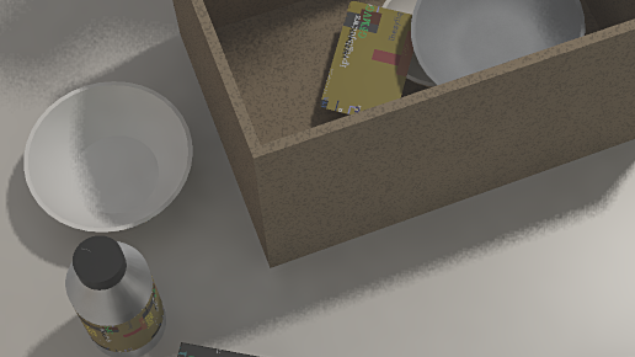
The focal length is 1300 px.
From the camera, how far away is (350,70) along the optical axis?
0.931m

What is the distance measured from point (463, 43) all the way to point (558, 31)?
6.8cm

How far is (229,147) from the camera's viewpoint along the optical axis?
883 millimetres

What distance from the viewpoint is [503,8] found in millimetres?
939

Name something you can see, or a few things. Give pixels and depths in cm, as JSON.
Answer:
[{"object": "bottle", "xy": [116, 297], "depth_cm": 79.0}, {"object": "card", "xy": [369, 59], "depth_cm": 93.3}]

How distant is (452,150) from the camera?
83.2cm

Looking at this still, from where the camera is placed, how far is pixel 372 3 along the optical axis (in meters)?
0.982

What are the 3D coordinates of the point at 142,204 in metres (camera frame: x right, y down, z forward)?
(-0.122, 0.018, 0.912)

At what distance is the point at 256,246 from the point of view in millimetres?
902

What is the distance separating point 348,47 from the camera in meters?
0.937

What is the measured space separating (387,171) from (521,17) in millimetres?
187

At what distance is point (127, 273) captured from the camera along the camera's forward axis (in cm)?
79.1

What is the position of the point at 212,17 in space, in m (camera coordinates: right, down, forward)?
(-0.077, -0.118, 0.961)
